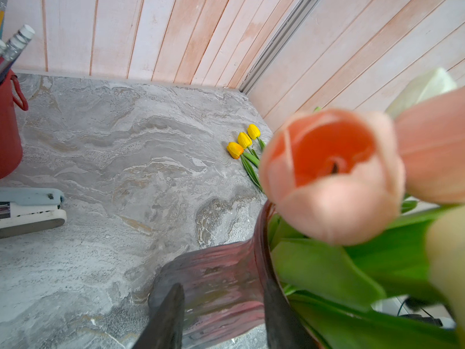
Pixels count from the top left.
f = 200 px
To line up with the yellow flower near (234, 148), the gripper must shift right.
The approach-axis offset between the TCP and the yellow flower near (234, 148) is 398 millimeters.
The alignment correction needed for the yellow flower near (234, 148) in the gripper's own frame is 24 millimeters right and 68 millimeters down.
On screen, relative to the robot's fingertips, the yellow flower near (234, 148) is higher.
